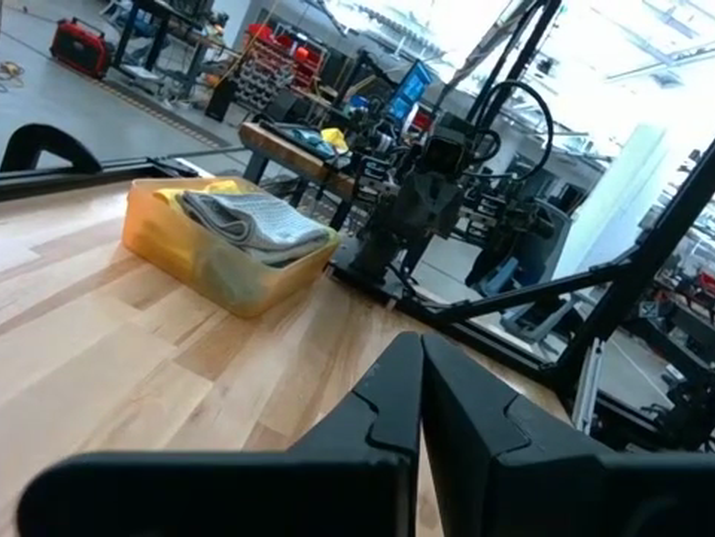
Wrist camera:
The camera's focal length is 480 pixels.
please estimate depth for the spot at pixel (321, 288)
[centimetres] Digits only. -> 69.8
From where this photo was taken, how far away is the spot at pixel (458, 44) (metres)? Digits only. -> 4.592
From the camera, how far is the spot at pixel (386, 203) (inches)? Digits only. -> 29.1
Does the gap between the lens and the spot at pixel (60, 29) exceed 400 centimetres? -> Yes.
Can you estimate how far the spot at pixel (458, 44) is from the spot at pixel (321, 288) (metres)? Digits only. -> 4.579
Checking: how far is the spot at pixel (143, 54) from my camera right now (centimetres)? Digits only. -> 506.2
